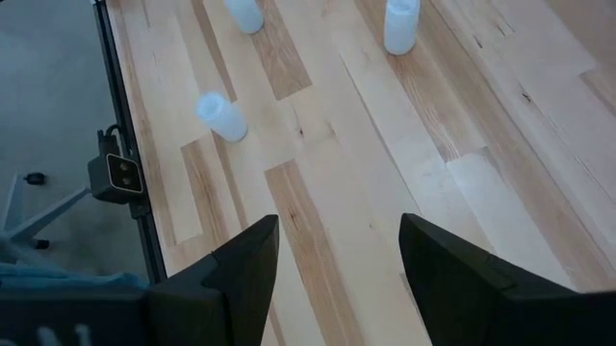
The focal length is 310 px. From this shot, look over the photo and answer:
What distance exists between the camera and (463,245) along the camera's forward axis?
0.08 meters

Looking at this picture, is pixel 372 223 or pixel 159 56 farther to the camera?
pixel 159 56

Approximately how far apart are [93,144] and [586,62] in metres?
1.65

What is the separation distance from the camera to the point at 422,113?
0.33 metres

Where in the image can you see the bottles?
(221, 117)

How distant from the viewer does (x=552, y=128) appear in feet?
0.97

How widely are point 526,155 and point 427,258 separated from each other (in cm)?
27.8

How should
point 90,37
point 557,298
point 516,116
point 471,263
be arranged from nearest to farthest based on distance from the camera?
1. point 557,298
2. point 471,263
3. point 516,116
4. point 90,37

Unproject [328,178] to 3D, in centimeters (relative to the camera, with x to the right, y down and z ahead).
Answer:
(1.9, 0.3, 33.1)

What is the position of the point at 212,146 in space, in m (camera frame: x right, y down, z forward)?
(-0.117, -0.035, 0.371)

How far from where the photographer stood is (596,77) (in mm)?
299

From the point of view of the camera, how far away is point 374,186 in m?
0.32

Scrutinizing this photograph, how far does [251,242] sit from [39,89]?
2.04 metres

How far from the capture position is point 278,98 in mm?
368

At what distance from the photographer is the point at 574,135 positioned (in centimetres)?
29.0

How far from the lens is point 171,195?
36.6cm

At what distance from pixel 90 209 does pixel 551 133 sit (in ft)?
5.12

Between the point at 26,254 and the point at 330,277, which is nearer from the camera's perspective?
the point at 330,277
